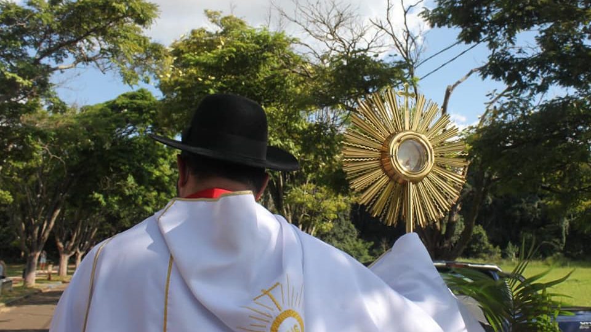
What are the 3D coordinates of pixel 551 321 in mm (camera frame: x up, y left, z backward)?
(-656, -1079, -2609)

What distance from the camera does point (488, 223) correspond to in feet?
149

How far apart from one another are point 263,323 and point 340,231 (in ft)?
145

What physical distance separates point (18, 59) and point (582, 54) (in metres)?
12.4

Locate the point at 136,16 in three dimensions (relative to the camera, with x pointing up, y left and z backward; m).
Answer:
(3.94, 4.18, -16.27)

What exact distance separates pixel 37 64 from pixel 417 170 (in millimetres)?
14993

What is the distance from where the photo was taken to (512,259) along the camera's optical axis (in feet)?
8.87

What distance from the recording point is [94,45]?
16.5 meters

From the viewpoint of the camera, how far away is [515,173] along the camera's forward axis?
11.4 meters

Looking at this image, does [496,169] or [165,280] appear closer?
[165,280]

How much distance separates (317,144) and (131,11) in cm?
610

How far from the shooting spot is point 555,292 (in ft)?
8.41

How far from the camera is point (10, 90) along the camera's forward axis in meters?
14.9

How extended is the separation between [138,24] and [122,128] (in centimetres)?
743

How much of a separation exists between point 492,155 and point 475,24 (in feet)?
8.62

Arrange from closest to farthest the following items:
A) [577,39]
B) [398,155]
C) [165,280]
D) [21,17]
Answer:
[165,280]
[398,155]
[577,39]
[21,17]

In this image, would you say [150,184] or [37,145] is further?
[150,184]

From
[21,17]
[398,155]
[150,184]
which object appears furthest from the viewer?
[150,184]

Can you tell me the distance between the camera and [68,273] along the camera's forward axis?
43500 millimetres

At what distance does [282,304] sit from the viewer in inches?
64.9

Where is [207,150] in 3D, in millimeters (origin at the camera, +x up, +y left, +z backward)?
(44, 260, -1819)

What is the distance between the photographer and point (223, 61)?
16.1 meters
